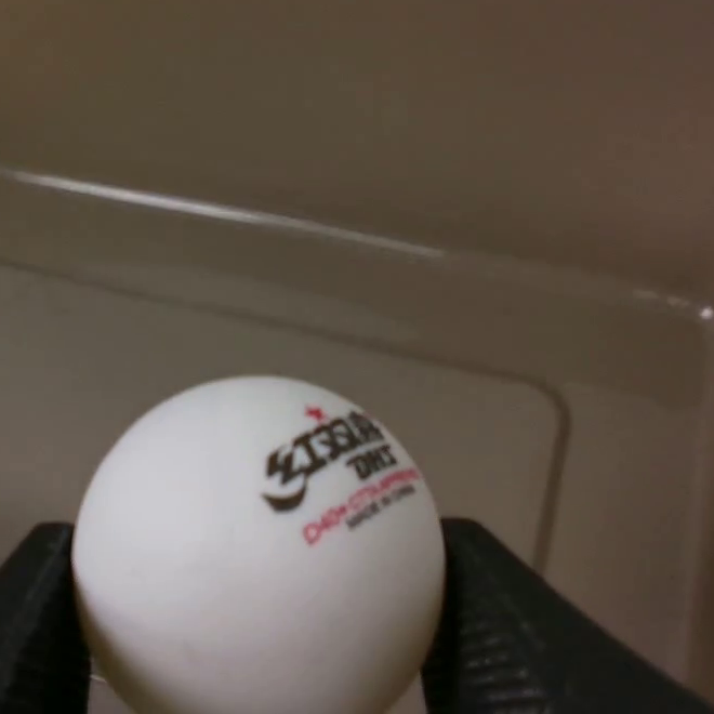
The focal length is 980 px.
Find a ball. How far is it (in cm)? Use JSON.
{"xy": [260, 547], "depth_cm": 9.1}
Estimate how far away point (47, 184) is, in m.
0.313
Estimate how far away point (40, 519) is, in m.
0.258
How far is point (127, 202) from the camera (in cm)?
30.5
